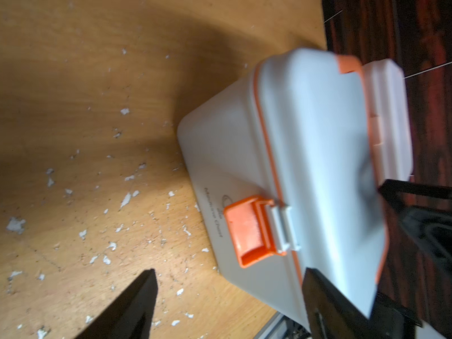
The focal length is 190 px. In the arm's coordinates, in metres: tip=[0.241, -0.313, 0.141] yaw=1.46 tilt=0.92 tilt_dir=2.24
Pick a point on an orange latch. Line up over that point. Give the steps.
Orange latch: pixel (249, 224)
Spot straight below the gripper: (138, 238)
Offset right in the image ≈ 0.045 m
Offset up in the image ≈ 0.018 m
Image right, in the arm's axes = (cos(yaw), sin(yaw)) = (cos(1.46), sin(1.46)) = (0.111, 0.994)
Image up, in the arm's axes = (-sin(yaw), cos(yaw)) = (-0.994, 0.111)
Move = offset right * image right + offset up * image up = 0.045 * (0.111, 0.994) + 0.018 * (-0.994, 0.111) = (-0.013, 0.047) m
Target = tip + move = (0.241, -0.313) + (-0.013, 0.047) = (0.228, -0.266) m
Distance to move = sqrt((-0.013)^2 + 0.047^2) = 0.049 m
Lined up before moving (within 0.02 m)? 0.049 >= 0.02, so no
